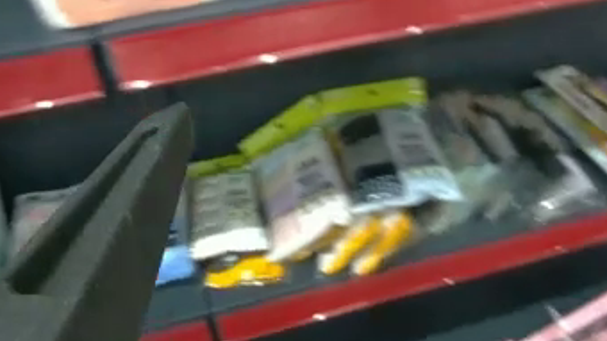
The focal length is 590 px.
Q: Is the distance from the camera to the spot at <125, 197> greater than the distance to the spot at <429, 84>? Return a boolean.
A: False
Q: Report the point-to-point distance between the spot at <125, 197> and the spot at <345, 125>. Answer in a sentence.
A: The segment joining the spot at <125, 197> and the spot at <345, 125> has a length of 29.4 inches.
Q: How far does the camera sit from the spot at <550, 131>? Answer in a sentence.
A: The spot at <550, 131> has a depth from the camera of 34.1 inches.
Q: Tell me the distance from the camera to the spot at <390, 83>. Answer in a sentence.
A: The spot at <390, 83> has a depth from the camera of 34.5 inches.
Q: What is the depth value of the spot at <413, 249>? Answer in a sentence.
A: Relative to the camera, the spot at <413, 249> sits at a depth of 30.7 inches.
